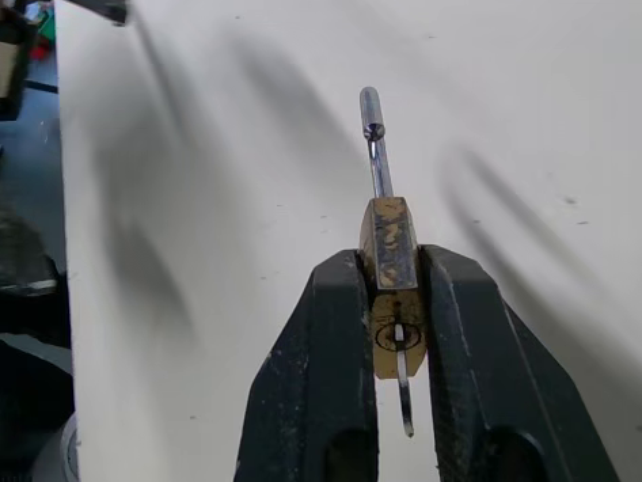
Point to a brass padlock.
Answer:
(387, 284)
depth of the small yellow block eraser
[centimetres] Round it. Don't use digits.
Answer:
not found
